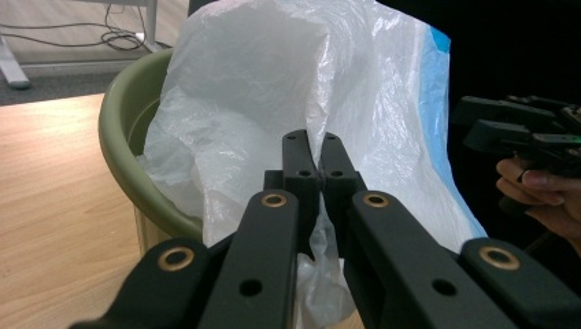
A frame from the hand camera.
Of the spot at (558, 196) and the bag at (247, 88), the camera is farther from the spot at (558, 196).
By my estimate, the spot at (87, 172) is 347 millimeters from the camera.
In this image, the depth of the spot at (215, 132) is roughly 137 millimeters.
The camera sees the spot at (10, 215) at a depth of 283 millimeters.
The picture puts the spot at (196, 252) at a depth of 61 millimeters.
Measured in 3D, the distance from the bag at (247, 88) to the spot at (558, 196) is 294 millimeters.
